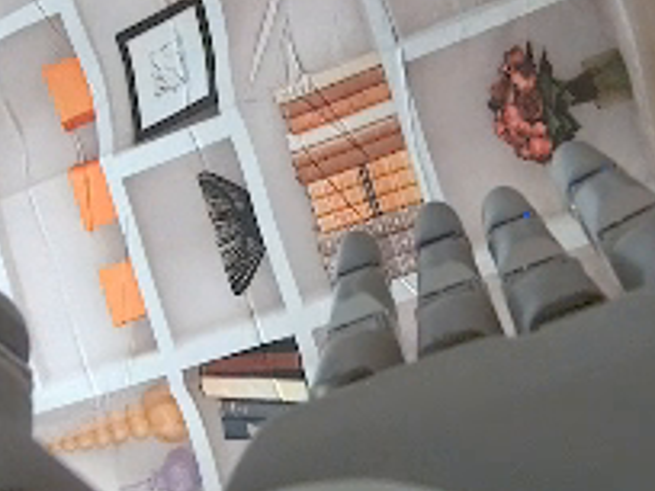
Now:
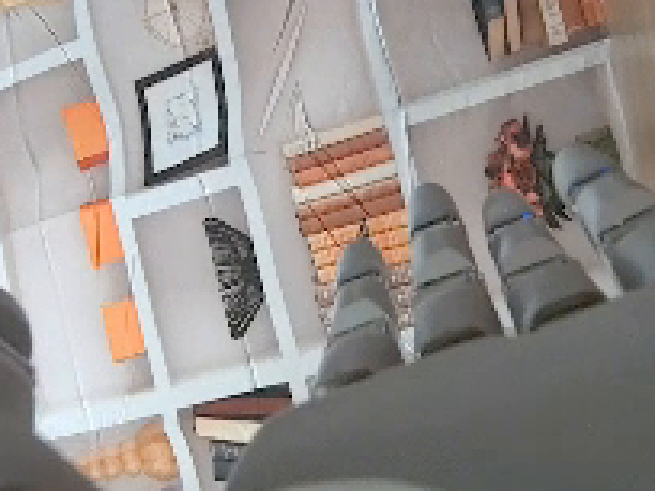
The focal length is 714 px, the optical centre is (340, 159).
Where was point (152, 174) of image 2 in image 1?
[141, 130]
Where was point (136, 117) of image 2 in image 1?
[120, 71]
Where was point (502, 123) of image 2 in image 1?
[504, 52]
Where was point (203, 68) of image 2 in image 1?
[187, 16]
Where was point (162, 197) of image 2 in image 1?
[152, 153]
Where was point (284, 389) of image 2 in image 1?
[289, 344]
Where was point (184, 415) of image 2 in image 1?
[190, 375]
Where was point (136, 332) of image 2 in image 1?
[135, 294]
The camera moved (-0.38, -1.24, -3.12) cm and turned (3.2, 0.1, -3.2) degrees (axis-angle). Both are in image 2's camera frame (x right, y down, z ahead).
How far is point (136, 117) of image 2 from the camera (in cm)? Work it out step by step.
In image 1: (120, 71)
Lens distortion: small, but non-square pixels can throw off triangulation
Depth by eye ≈ 73.4 cm
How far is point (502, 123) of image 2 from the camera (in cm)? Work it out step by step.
In image 1: (504, 52)
Lens distortion: small, but non-square pixels can throw off triangulation
Depth by eye ≈ 64.4 cm
